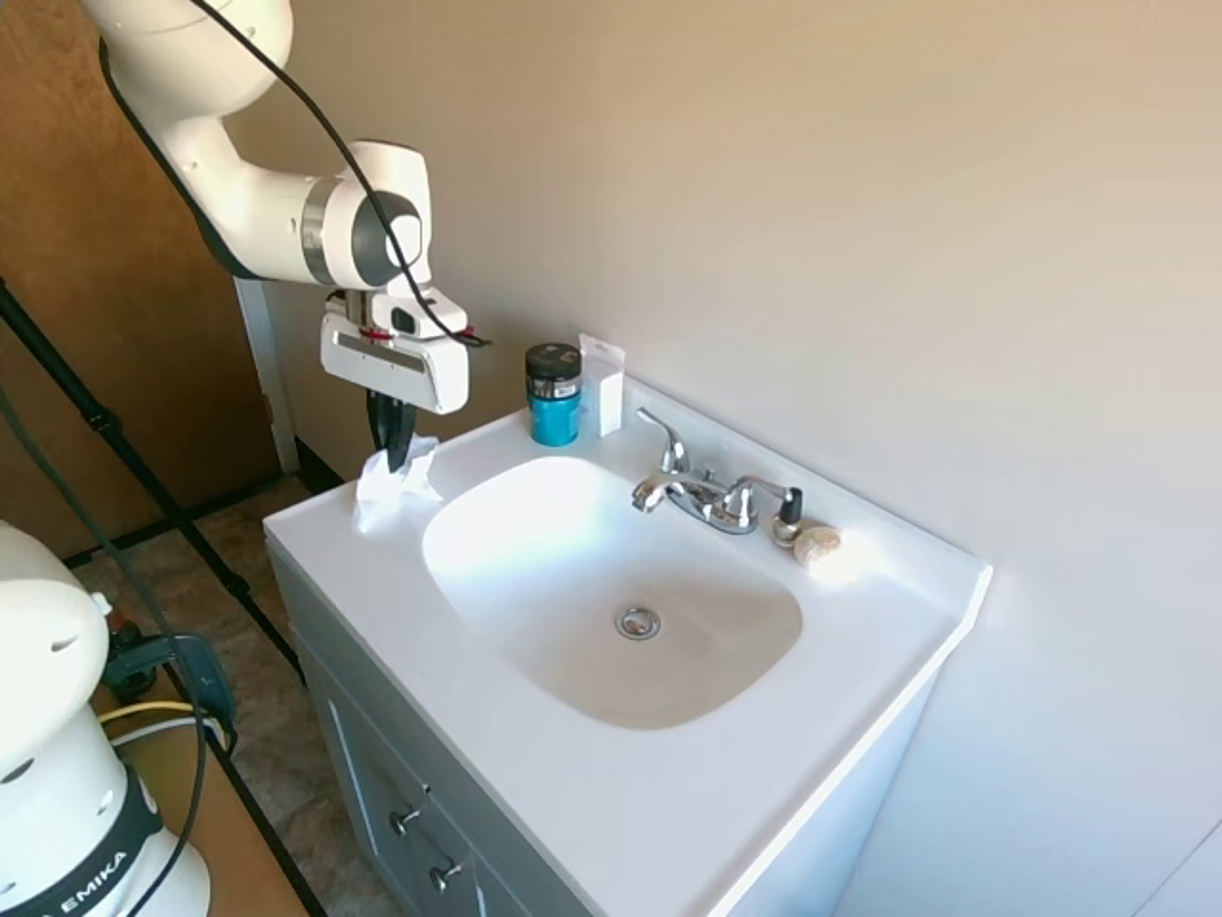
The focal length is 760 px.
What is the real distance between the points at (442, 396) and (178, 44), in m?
0.382
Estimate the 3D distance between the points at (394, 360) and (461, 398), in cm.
8.3
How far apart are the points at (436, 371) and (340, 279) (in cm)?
12.8
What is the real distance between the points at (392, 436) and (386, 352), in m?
0.097
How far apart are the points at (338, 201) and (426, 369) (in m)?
0.185
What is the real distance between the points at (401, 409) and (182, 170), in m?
0.308
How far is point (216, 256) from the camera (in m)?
0.671
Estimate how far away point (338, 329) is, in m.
0.836
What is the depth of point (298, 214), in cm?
64.4
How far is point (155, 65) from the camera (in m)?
0.451
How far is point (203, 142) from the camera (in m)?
0.586
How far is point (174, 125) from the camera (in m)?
0.525
